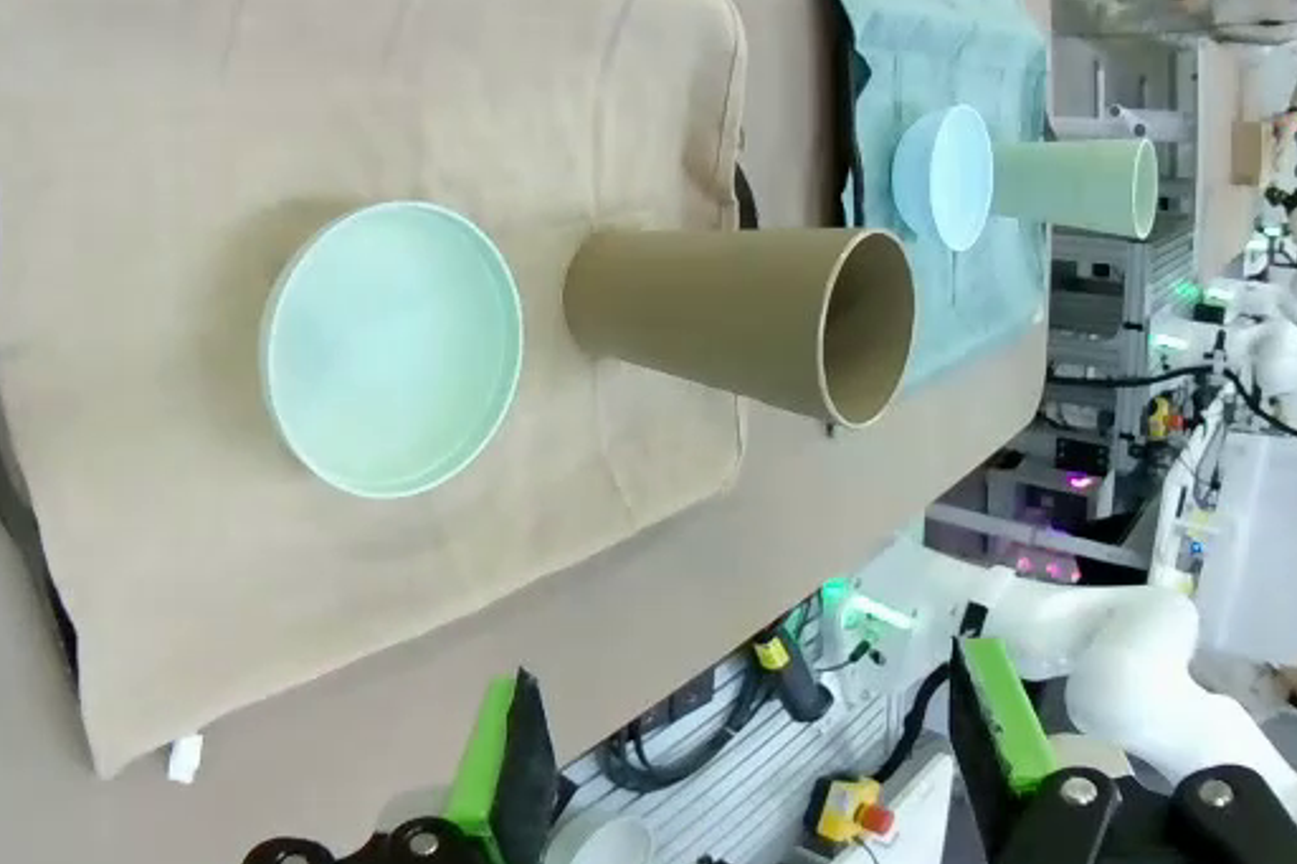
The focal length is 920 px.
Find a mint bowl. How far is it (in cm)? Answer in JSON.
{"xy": [393, 348], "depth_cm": 36.7}
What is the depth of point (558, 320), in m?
0.469
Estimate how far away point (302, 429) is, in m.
0.339
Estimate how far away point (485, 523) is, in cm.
44.5
